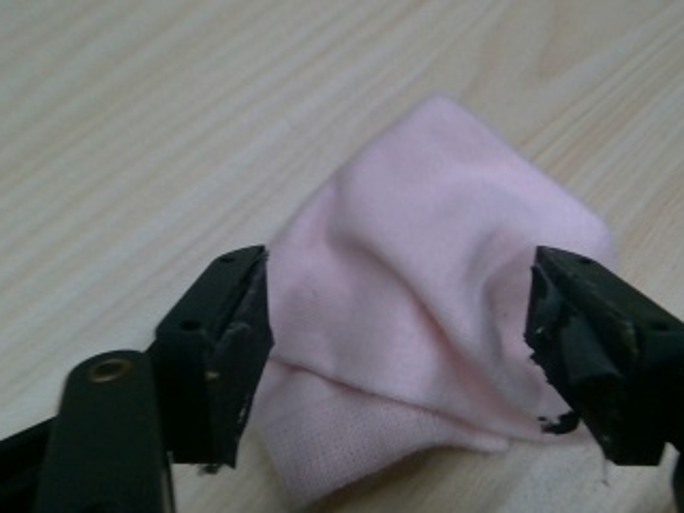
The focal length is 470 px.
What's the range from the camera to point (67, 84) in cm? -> Roughly 15.4cm
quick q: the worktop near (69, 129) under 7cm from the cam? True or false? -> False
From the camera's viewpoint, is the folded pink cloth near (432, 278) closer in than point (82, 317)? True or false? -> True
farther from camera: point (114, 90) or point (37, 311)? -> Point (114, 90)
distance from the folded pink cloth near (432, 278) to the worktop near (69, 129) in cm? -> Roughly 12.3cm
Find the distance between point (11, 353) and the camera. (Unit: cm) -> Roughly 12.1cm
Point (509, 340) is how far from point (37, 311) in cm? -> Roughly 11.9cm
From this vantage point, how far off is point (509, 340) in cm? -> Roughly 9.1cm
